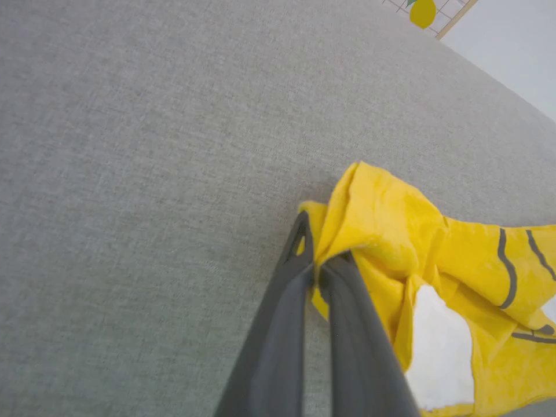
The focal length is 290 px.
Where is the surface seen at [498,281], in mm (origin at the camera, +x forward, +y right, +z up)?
(179, 151, -51)

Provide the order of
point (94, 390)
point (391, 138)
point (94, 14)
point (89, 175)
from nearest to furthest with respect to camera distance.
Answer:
point (94, 390)
point (89, 175)
point (94, 14)
point (391, 138)

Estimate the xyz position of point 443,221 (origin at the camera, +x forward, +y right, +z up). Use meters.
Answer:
(0.181, 0.111, -0.009)

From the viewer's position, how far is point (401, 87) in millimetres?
254

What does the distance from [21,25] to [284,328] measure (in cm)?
21.3

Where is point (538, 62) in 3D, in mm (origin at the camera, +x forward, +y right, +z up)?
(931, 987, 555)

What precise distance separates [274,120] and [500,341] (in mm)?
212

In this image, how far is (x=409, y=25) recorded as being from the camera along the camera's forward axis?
0.31 metres

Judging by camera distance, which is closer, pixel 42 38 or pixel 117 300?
pixel 117 300

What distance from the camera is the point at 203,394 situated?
136 mm

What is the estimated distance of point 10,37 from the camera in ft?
0.50

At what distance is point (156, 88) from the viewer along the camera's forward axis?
0.556 ft

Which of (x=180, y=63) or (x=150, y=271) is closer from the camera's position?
(x=150, y=271)

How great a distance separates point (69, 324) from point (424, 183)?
0.24 meters

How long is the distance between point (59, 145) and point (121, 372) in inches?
4.32

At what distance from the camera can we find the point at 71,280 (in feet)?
0.43

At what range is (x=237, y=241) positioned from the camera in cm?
15.7

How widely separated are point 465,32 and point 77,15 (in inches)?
46.78

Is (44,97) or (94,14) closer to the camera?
(44,97)

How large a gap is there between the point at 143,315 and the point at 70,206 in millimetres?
60

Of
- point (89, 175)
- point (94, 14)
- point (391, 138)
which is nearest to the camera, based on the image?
point (89, 175)

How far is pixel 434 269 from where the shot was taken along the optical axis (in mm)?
173

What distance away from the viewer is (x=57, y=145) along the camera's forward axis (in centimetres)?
14.2
